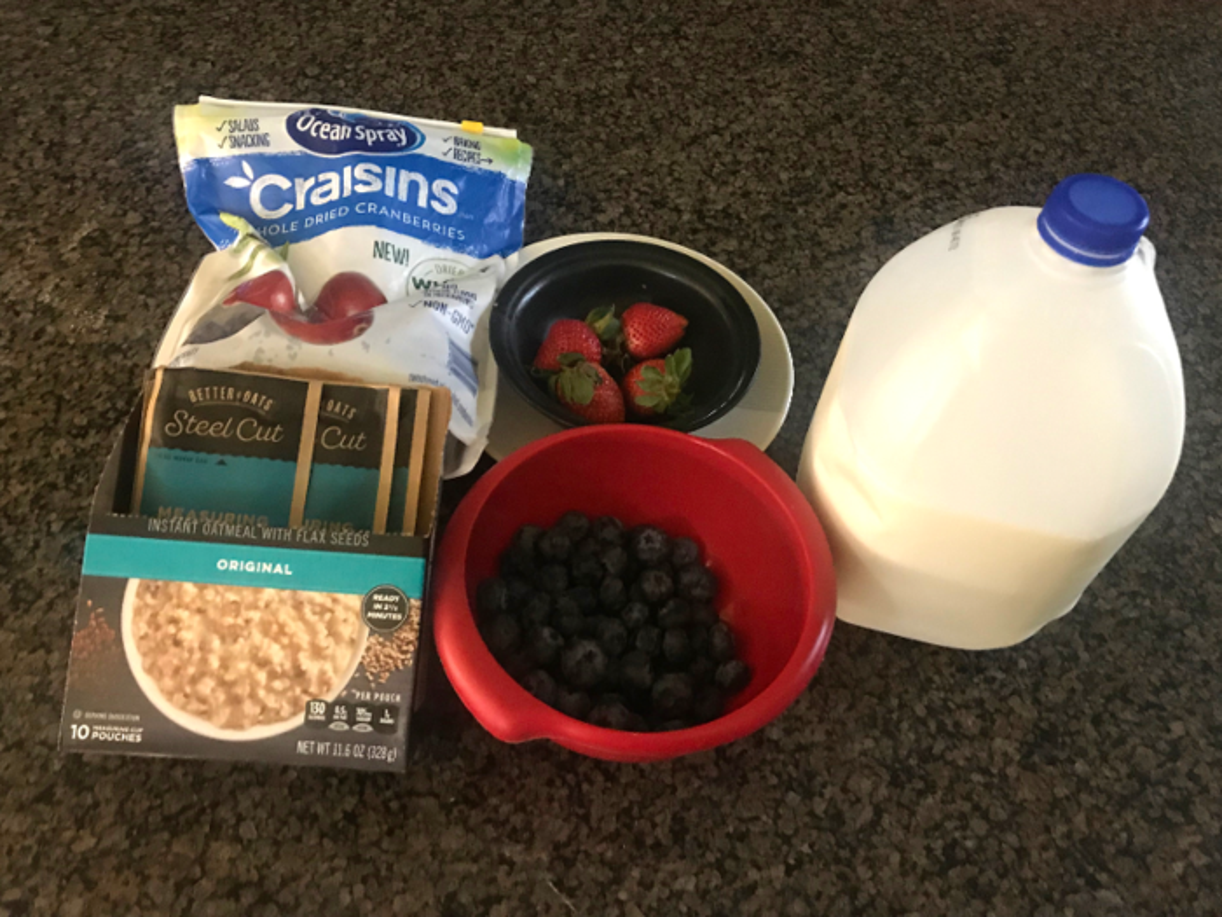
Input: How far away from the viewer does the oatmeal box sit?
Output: Approximately 54.6 cm.
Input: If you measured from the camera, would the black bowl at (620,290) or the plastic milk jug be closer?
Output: The plastic milk jug.
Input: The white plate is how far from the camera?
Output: Approximately 69.9 cm.
